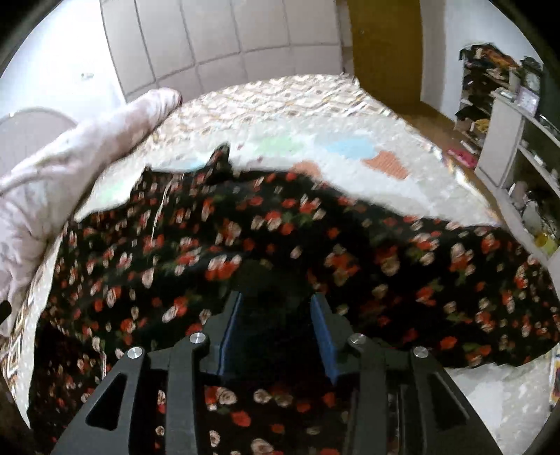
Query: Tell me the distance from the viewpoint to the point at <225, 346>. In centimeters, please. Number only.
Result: 7.6
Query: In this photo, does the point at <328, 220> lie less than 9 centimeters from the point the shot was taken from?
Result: No
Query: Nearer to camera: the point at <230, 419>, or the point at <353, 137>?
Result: point at <230, 419>
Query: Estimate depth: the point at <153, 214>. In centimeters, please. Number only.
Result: 28.3
